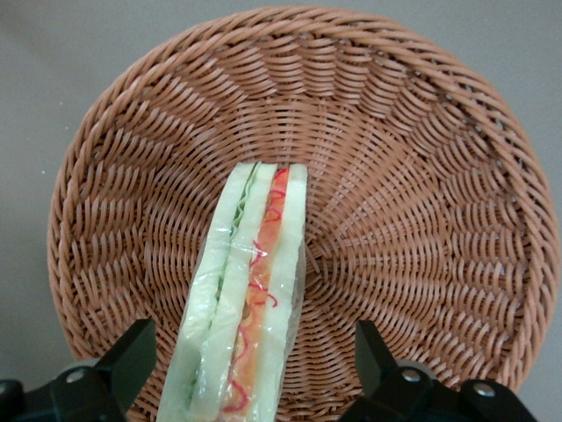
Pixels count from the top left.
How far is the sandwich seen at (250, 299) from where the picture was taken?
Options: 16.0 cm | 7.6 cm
16.0 cm
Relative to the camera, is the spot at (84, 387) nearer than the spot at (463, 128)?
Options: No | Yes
Yes
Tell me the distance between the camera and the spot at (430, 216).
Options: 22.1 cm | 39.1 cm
22.1 cm
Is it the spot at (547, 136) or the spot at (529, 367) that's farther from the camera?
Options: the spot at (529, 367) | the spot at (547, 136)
the spot at (547, 136)
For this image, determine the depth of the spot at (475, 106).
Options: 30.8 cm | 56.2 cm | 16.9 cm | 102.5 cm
16.9 cm
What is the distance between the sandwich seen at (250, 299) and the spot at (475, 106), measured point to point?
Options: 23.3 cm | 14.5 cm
14.5 cm
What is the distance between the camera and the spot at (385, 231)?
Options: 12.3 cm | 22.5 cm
22.5 cm
